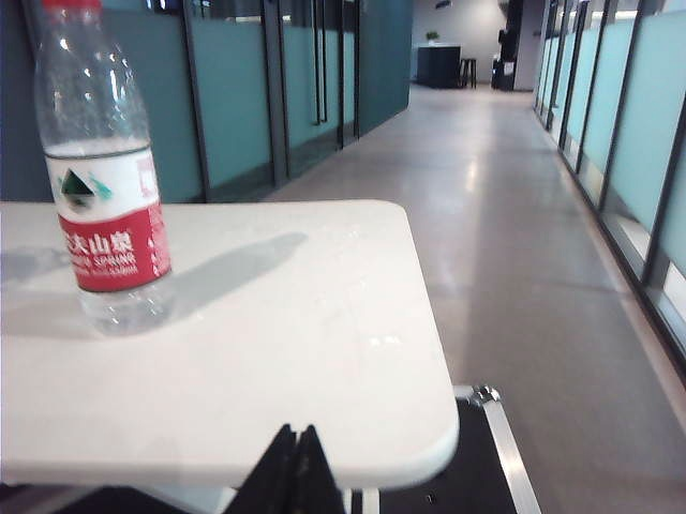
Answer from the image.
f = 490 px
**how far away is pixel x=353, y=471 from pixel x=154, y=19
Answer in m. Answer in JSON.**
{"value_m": 2.740}

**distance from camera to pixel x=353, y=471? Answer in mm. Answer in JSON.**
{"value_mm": 245}

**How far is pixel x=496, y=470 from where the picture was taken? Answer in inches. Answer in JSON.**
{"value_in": 25.4}

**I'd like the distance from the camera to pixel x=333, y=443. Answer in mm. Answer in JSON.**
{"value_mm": 259}

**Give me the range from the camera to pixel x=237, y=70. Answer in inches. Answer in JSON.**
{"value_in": 130.8}

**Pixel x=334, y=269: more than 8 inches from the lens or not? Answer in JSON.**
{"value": true}

